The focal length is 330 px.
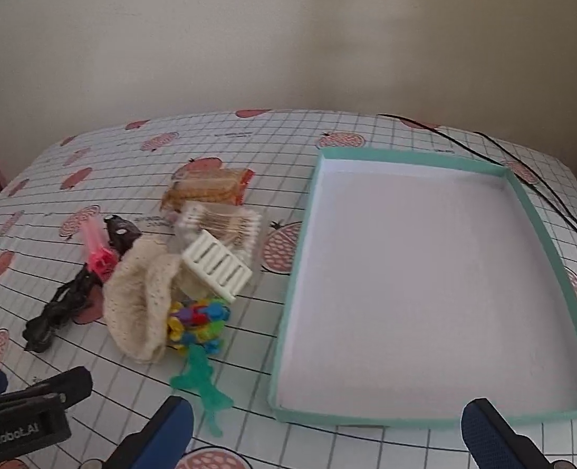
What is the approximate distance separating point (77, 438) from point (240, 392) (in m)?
0.145

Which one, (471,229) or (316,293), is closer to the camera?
(316,293)

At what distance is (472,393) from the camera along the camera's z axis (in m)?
0.170

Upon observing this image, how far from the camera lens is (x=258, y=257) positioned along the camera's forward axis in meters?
0.278

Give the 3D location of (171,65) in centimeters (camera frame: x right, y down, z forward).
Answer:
(-26.9, -39.6, 63.8)

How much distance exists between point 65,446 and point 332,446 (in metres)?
0.210

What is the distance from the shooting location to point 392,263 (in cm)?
26.2

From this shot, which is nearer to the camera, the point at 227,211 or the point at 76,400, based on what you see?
the point at 76,400

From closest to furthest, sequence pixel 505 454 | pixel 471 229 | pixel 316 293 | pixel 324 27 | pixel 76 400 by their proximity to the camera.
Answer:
pixel 505 454
pixel 76 400
pixel 316 293
pixel 471 229
pixel 324 27

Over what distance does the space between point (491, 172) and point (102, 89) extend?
0.902m

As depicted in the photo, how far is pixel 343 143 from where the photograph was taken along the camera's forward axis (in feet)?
1.436

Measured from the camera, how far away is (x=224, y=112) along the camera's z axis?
1.932 ft

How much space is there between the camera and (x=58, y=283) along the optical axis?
0.307 metres

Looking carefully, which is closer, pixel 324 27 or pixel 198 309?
pixel 198 309

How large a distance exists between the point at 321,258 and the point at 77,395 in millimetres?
212

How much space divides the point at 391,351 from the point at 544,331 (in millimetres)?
135

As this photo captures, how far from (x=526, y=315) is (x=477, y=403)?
0.592 ft

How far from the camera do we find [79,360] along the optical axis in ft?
0.746

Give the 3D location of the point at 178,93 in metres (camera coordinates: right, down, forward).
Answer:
(-0.258, -0.339, 0.682)

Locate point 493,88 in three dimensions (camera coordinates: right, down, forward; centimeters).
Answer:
(34.9, -28.7, 46.3)

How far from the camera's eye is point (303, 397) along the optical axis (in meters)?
0.188

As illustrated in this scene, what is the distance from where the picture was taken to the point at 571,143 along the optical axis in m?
0.437

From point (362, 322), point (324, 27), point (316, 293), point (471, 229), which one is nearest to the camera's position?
point (362, 322)
